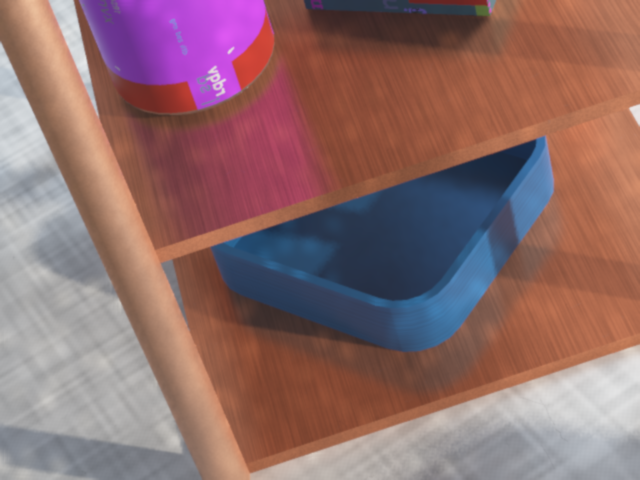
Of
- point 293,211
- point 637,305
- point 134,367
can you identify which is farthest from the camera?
point 134,367

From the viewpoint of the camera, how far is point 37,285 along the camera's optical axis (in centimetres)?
91.9

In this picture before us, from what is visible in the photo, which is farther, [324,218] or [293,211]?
[324,218]

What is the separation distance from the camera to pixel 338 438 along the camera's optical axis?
2.619ft

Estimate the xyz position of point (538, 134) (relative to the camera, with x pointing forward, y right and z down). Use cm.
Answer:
(69.8, 8.8, -4.3)

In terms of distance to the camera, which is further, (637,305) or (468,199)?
(468,199)

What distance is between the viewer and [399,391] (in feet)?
2.640

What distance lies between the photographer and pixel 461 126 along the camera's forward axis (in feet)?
2.306

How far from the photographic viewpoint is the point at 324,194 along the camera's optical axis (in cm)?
69.4

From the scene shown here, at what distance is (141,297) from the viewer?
0.694m

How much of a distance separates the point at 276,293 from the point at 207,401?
111 mm

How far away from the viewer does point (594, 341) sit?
0.799 m

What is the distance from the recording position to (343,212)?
2.919 feet

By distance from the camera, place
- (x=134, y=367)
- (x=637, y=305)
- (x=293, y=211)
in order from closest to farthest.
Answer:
(x=293, y=211)
(x=637, y=305)
(x=134, y=367)

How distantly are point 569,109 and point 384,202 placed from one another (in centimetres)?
20.7

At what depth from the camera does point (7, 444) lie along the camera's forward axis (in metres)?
0.846

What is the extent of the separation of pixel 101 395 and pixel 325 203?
0.213 meters

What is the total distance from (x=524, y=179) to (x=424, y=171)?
0.493 ft

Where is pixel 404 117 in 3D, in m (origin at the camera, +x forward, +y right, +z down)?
(0.714, 0.035, -0.051)

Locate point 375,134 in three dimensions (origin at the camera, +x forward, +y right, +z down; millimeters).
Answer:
(711, 23, -43)

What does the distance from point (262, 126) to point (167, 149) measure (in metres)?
0.042

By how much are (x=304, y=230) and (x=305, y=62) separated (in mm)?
153

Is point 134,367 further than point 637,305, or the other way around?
point 134,367
